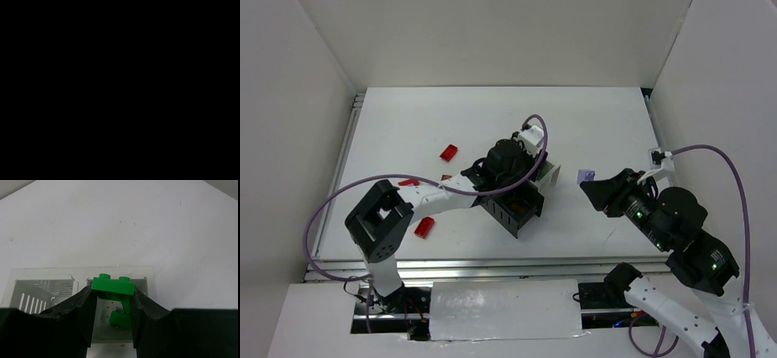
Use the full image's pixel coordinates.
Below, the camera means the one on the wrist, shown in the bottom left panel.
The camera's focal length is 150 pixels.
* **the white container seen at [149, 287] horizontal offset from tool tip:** 42 millimetres right
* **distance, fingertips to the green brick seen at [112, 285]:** 38 millimetres
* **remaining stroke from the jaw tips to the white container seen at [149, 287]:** 15 millimetres
